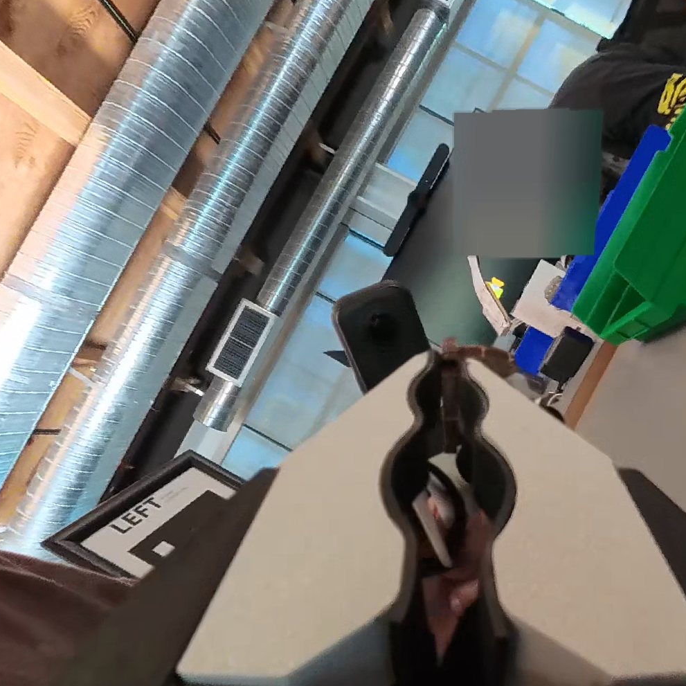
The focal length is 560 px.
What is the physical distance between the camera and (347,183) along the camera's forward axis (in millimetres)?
5324

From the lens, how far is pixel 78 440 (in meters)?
3.793

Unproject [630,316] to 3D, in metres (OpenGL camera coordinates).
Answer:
(0.327, 0.028, -0.586)

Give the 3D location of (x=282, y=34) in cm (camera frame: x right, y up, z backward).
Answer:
(-29.1, 187.4, -395.5)

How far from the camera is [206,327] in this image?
17.261 ft

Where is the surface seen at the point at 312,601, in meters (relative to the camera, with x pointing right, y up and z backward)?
(-0.003, -0.034, -0.071)

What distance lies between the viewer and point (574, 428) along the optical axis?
2.693 feet

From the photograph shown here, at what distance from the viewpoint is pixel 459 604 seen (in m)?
0.174

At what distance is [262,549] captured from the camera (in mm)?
81

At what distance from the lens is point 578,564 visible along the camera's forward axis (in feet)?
0.225

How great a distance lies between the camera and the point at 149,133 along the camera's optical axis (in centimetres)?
316.8

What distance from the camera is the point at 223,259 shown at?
4030 mm
